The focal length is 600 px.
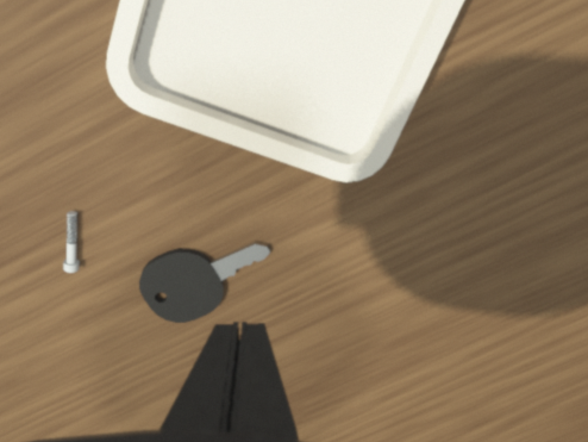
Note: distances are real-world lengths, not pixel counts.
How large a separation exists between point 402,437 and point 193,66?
6.44 inches

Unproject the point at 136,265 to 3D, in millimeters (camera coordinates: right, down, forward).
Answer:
(-51, 14, 195)

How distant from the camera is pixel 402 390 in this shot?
0.23m

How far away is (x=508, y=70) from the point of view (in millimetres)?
175

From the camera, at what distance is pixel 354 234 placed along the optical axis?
0.641ft

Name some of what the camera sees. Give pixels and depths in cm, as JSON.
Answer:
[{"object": "tray", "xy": [287, 47], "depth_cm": 16.5}, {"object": "key", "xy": [192, 280], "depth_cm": 19.5}, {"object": "bolt", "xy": [72, 243], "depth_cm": 18.6}]

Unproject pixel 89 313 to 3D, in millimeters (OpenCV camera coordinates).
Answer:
(-69, 31, 202)

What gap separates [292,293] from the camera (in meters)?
0.20

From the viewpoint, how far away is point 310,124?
17.5 cm

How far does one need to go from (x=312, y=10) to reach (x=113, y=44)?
5.3 centimetres

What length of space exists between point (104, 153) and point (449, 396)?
154mm

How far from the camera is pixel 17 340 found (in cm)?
20.4

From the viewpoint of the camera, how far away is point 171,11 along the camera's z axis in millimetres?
159

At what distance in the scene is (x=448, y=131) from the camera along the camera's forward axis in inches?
7.17
